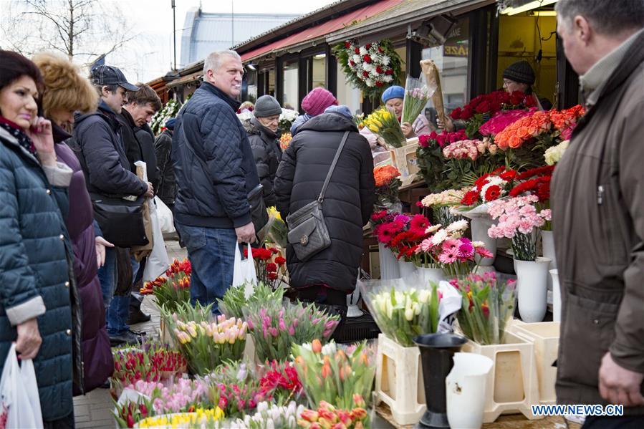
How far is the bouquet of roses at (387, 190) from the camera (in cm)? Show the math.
Opposite edges: (388, 164), (392, 210)
Real span: about 38.5 cm
Span in pixels = sqrt((392 - 388)^2 + (210 - 164)^2) = 46 px
Focal length: about 750 px
Depth = focal length * real span / span in pixels = 750 * 38.5 / 46 = 627.7 cm
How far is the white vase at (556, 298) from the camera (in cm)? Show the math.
Opposite edges: (554, 269), (557, 322)
Real span: about 28.3 cm
Span in pixels = sqrt((557 - 554)^2 + (322 - 269)^2) = 53 px
Depth = focal length * real span / span in pixels = 750 * 28.3 / 53 = 400.5 cm
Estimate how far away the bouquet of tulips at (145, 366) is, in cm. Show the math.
Opposite edges: (113, 373), (186, 363)
Real span: about 37.3 cm
Span in pixels = sqrt((186 - 113)^2 + (373 - 363)^2) = 74 px
Depth = focal length * real span / span in pixels = 750 * 37.3 / 74 = 378.0 cm
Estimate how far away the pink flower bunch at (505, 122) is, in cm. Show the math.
Opposite edges: (484, 136), (532, 107)
Real span: about 38.7 cm
Span in pixels = sqrt((532 - 484)^2 + (136 - 107)^2) = 56 px
Depth = focal length * real span / span in pixels = 750 * 38.7 / 56 = 518.3 cm
